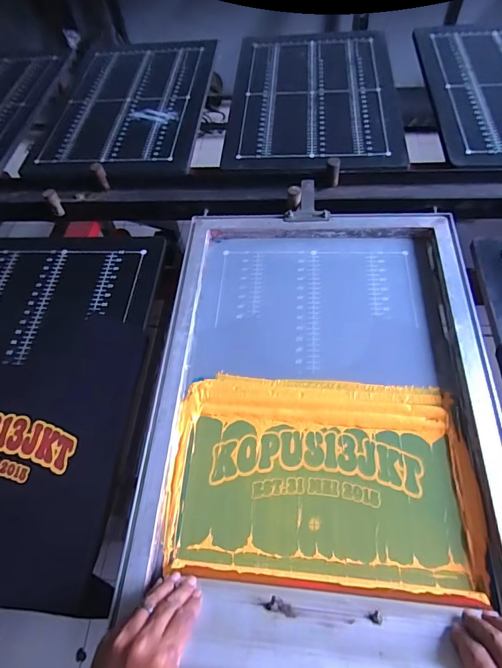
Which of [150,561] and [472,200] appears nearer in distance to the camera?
[150,561]

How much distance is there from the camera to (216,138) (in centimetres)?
88.2

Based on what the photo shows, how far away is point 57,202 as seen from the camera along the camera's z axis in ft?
2.521

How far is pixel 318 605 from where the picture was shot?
0.410 m

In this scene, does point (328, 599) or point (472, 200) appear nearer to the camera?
point (328, 599)

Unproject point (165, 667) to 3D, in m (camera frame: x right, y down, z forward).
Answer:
(-0.072, 0.282, 0.334)

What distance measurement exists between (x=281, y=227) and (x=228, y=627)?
591 mm

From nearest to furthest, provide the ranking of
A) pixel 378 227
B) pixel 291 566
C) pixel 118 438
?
pixel 291 566 < pixel 118 438 < pixel 378 227

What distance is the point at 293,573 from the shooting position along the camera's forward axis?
0.459m

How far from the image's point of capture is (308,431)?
0.550 m

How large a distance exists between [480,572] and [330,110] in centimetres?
91.8

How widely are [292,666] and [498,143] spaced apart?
94.4 cm

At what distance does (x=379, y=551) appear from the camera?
471 millimetres

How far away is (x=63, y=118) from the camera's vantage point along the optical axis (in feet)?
3.158

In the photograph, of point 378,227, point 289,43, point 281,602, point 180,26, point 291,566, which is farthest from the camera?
point 180,26

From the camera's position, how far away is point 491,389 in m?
0.536

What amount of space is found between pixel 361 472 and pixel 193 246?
459 mm

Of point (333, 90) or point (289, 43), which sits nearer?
point (333, 90)

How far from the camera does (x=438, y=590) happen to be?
437 mm

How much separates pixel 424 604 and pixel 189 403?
36.8 cm

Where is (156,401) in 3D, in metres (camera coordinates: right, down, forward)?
(-0.136, 0.098, 0.569)

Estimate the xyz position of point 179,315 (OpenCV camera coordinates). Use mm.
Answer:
(-115, -29, 635)

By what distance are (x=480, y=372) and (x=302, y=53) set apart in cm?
94.7
